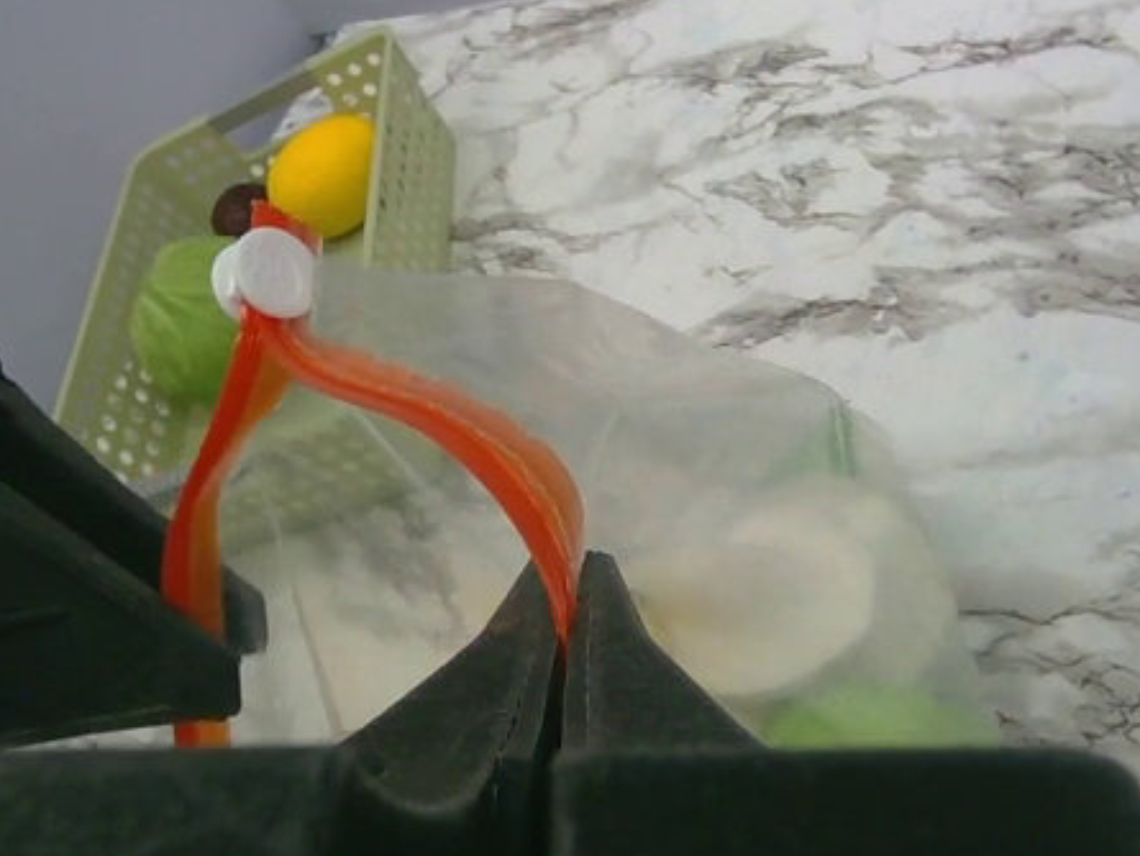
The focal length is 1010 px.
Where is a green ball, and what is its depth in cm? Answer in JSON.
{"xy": [185, 331], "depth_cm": 54.3}
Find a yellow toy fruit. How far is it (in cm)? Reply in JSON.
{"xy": [321, 170], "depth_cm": 60.4}
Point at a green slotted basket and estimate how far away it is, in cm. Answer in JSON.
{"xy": [334, 460], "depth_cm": 49.0}
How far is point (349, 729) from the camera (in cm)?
45.9
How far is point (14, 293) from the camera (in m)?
0.680
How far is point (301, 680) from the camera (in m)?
0.486
